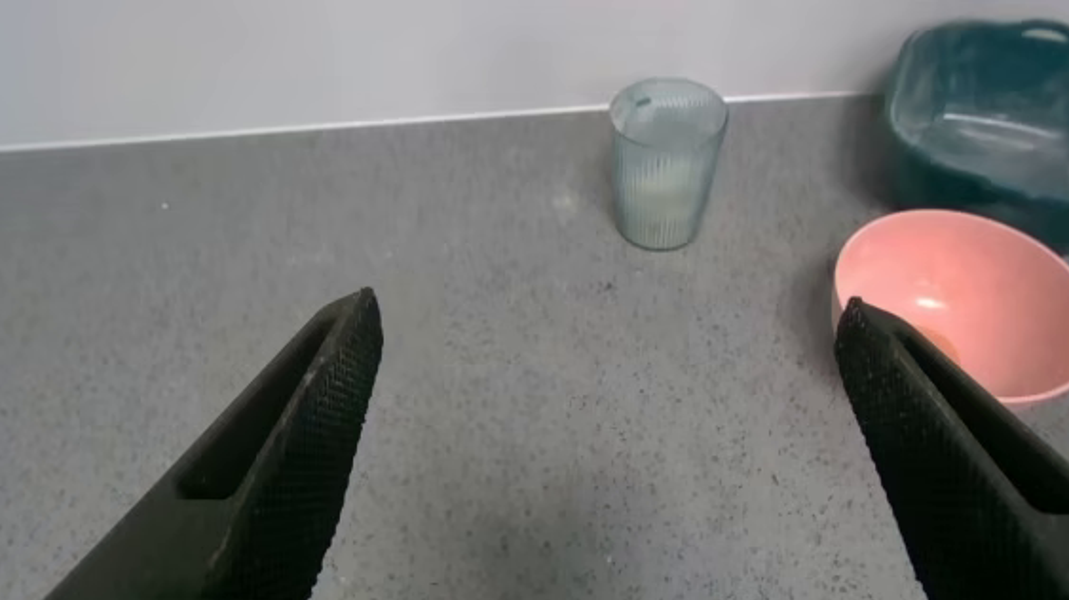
In image coordinates, is the cup located right or left of the pink bowl at pixel column 967, row 327?
Left
Is the cup narrower than a width of 10cm?
Yes
To get to the cup, what vertical direction in the photo does the pink bowl at pixel column 967, row 327 need to move in?
Up
